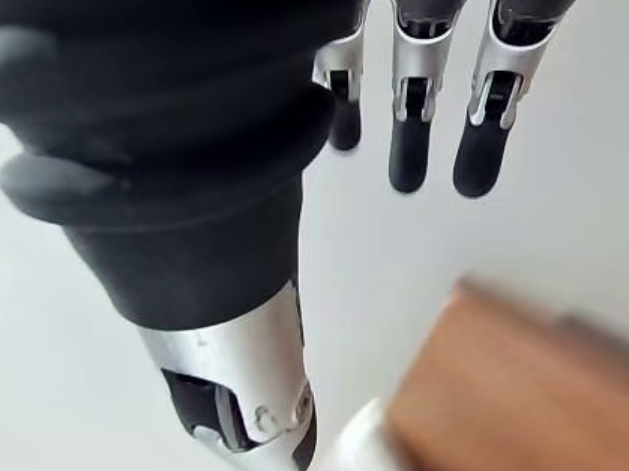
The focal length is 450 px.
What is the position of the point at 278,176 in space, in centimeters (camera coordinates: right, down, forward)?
(-0.5, -0.8, 6.5)

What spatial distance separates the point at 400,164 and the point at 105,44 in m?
0.148

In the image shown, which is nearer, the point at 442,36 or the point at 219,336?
the point at 219,336

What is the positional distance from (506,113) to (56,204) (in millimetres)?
147

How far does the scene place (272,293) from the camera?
0.080 meters

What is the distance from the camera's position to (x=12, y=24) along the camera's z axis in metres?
0.048

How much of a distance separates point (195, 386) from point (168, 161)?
43 millimetres

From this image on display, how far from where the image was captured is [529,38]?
0.125m

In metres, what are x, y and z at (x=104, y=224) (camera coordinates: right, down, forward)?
(-0.027, -0.002, 0.061)

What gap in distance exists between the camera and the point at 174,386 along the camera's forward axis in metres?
0.083

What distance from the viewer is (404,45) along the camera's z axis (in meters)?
0.146

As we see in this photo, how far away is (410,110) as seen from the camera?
0.164m

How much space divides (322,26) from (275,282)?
1.62 inches

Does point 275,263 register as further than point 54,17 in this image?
Yes

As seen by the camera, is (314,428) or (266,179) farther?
(314,428)

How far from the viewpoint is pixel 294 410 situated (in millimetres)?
95

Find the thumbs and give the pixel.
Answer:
(242, 398)

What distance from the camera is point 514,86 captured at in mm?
147
